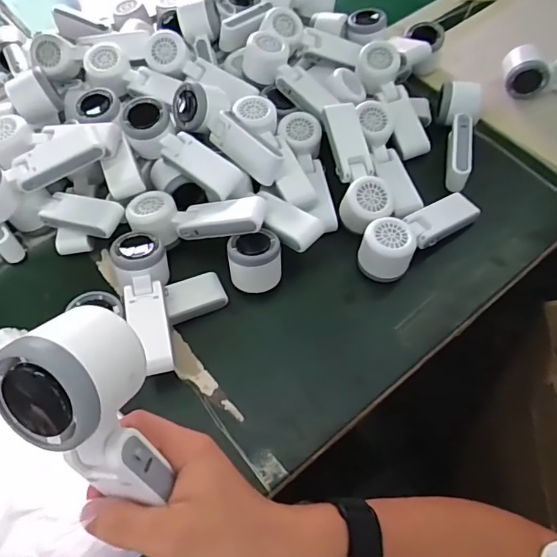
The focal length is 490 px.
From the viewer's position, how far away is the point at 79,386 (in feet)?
0.72

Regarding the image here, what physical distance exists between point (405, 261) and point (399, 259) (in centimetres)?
1.1

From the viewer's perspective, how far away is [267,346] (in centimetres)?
53.8

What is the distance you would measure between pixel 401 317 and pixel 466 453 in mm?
306

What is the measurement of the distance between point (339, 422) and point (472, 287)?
22.1 cm

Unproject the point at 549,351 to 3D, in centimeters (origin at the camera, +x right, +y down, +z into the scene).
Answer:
(35.4, 9.5, 63.4)

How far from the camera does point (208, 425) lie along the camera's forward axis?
482 mm

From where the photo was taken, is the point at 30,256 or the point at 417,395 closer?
the point at 30,256

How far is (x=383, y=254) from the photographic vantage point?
0.52 meters

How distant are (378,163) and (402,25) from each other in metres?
0.29

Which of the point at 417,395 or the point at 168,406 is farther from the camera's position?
the point at 417,395

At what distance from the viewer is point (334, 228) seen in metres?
0.60

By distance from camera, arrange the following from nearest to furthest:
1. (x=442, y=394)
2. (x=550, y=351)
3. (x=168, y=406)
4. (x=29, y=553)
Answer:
(x=29, y=553) < (x=168, y=406) < (x=550, y=351) < (x=442, y=394)

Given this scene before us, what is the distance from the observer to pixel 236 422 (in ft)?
1.59

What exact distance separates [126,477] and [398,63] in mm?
609

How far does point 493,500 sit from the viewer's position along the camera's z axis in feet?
2.29

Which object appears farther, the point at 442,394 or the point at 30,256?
the point at 442,394

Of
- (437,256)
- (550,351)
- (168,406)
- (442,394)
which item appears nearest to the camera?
(168,406)

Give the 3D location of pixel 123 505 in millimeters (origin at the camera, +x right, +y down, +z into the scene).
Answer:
(-87, 127, 272)

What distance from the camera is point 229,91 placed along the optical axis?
66.4cm

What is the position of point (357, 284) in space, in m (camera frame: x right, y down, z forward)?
(0.093, 0.007, 0.571)

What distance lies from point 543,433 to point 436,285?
260mm

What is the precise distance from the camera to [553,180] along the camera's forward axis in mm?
633
